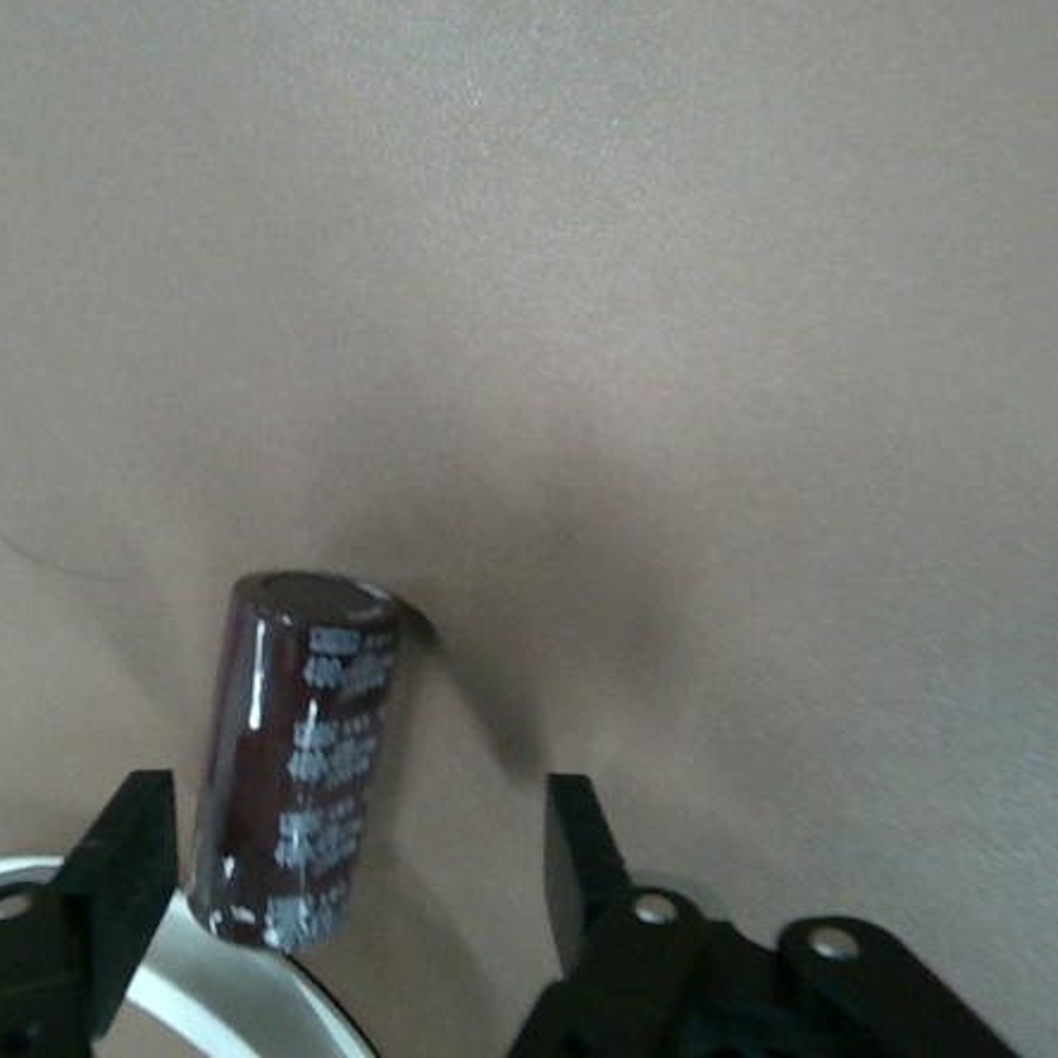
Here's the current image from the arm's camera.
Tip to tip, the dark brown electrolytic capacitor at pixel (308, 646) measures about 64 mm.
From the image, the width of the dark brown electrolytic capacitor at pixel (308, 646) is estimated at 27 mm.
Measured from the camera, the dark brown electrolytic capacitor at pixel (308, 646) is 146 mm away.
